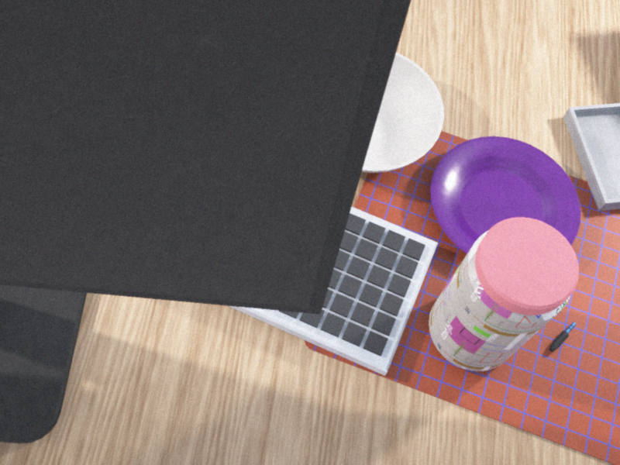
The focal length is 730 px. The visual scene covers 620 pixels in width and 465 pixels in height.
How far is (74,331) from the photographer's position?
590mm

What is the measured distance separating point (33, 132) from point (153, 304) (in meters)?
0.315

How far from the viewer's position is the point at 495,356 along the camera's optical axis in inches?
22.50

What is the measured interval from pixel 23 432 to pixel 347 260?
0.290 meters

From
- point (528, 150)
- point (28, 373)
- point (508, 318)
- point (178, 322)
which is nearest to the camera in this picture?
point (508, 318)

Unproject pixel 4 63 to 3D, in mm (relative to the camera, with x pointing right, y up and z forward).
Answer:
(-116, 64, 277)

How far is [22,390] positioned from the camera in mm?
565

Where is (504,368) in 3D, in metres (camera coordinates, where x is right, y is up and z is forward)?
(0.164, -0.115, 0.616)

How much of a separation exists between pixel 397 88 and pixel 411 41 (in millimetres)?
80

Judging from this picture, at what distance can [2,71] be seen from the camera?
0.282 meters

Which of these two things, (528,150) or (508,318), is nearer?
(508,318)

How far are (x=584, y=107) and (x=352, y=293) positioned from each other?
0.319 m

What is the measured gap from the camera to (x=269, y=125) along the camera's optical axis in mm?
302

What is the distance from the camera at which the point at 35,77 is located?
284 millimetres

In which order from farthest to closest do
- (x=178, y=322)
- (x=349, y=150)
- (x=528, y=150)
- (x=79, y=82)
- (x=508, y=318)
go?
1. (x=528, y=150)
2. (x=178, y=322)
3. (x=508, y=318)
4. (x=349, y=150)
5. (x=79, y=82)

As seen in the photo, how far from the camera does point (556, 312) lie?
1.659 feet

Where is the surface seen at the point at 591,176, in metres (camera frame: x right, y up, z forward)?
(0.271, 0.054, 0.701)

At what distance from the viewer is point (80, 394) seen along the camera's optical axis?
57.7 centimetres

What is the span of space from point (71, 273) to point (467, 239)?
1.155 feet

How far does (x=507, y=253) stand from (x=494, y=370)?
15.3 cm

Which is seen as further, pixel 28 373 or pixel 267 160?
pixel 28 373

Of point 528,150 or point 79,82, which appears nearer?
point 79,82

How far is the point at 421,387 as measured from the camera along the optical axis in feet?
1.977
